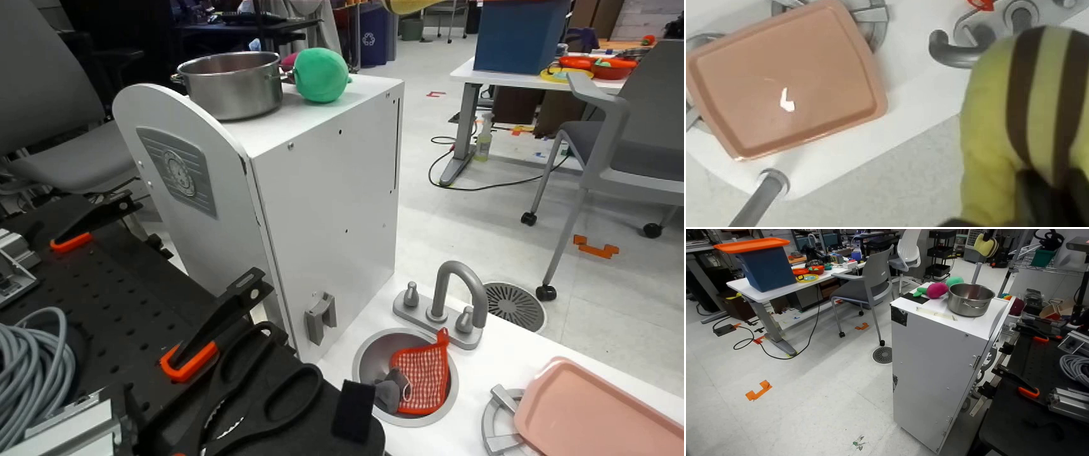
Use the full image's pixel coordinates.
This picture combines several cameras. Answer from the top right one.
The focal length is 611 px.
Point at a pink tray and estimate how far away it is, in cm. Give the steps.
Position in the image: (785, 83)
Endpoints: (760, 21), (803, 145)
Size in pixels = √((803 - 760)² + (145 - 21)²) = 131 px
Physical size ≈ 14.9 cm
Depth = focal length · physical size / size in pixels = 611 · 14.9 / 131 = 69.5 cm
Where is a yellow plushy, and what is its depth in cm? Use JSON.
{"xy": [987, 99], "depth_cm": 17.0}
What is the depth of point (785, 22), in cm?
68.0
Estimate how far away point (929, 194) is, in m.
1.329
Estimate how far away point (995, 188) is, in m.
0.170
